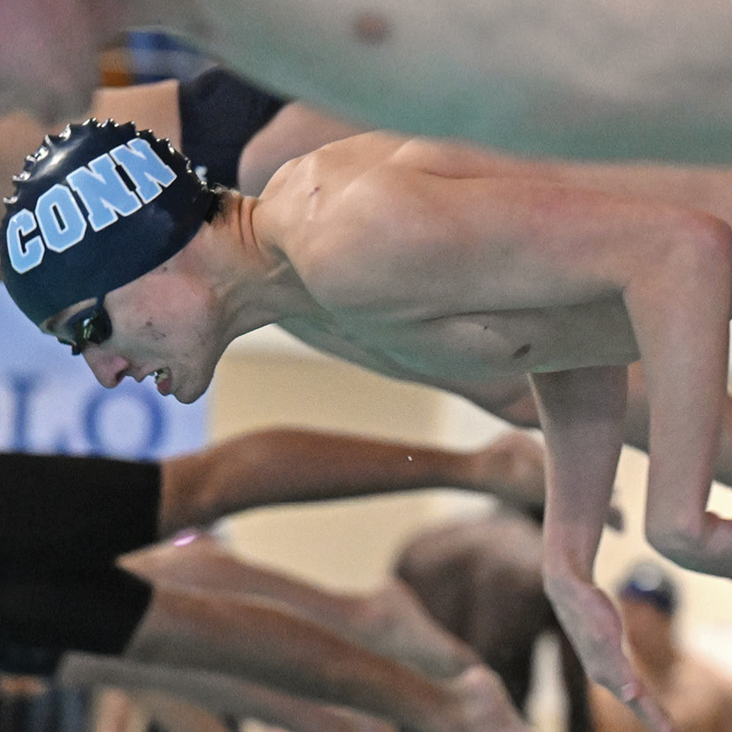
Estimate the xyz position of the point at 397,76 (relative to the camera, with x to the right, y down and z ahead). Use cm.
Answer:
(3, -27, 395)

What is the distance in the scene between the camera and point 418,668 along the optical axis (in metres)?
9.13

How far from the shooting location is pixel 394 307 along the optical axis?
575 centimetres

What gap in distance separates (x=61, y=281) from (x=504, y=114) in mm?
2599

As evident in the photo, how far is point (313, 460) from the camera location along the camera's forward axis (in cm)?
859

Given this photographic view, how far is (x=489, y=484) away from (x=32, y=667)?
49.5 inches

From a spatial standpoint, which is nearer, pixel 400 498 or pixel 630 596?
pixel 630 596

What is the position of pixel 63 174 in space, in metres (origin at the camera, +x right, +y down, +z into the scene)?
(-0.46, -0.29, 6.52)

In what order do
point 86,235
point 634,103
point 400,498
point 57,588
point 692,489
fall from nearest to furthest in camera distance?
point 634,103, point 692,489, point 86,235, point 57,588, point 400,498

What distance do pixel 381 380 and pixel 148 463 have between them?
54.0ft

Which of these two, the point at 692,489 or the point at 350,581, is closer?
the point at 692,489

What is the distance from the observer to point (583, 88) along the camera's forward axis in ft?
13.0

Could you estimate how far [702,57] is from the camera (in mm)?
3983

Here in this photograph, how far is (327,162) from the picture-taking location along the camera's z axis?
6069 millimetres

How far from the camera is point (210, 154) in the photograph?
7.89m

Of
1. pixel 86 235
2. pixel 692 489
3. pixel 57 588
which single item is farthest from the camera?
pixel 57 588

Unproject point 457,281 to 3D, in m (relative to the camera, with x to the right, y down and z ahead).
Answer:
(0.12, -0.11, 5.64)

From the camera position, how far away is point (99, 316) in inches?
261

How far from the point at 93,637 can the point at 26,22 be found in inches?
182

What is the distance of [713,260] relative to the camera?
210 inches

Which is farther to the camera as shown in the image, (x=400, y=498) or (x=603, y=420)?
(x=400, y=498)

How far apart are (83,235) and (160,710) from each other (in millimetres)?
6597

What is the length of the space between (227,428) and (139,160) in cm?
1847
